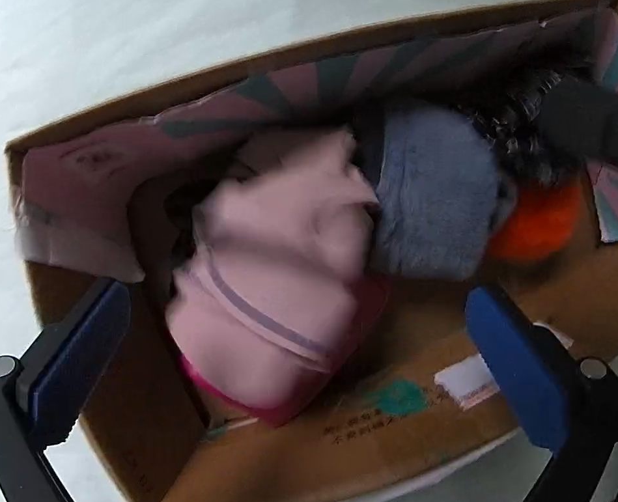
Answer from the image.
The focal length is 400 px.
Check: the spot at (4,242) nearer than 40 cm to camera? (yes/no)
yes

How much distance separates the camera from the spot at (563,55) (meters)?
0.163

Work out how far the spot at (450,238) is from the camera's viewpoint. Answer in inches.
5.8

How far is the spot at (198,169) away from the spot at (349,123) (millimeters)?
78

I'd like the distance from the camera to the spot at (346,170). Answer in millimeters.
148

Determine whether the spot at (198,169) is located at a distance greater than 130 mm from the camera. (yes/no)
yes

